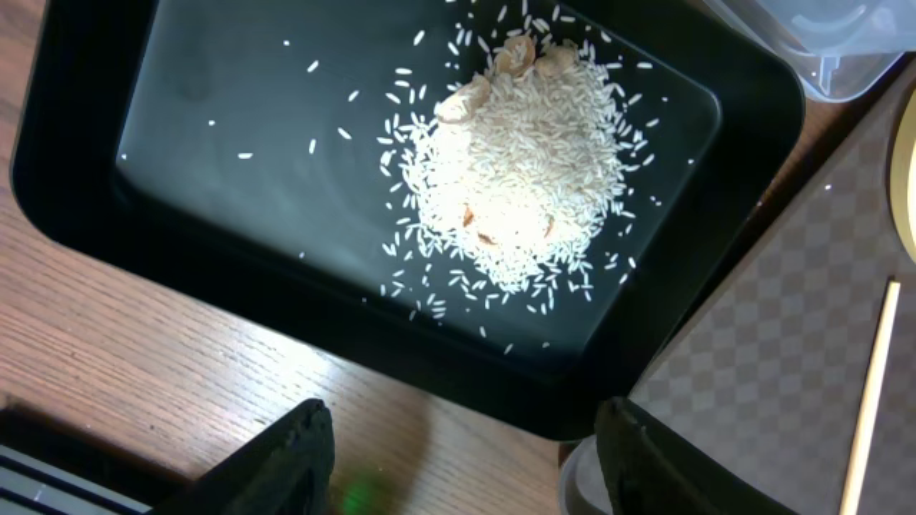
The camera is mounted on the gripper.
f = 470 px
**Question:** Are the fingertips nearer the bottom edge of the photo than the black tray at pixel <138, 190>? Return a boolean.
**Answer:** True

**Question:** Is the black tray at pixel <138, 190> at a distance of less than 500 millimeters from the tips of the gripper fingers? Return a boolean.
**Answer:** True

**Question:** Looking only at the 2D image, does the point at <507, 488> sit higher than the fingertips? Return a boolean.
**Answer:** False

